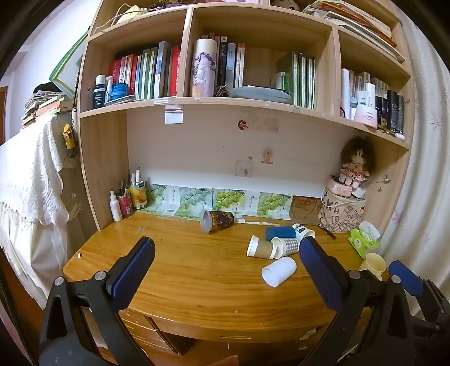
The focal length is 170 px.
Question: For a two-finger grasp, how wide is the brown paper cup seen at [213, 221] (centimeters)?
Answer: about 7.3 cm

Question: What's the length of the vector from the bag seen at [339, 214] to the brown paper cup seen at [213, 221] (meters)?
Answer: about 0.523 m

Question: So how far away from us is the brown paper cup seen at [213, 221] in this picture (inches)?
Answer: about 23.6 in

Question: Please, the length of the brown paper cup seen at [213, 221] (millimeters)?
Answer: about 128 mm

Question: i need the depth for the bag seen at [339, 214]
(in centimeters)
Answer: about 60.7 cm

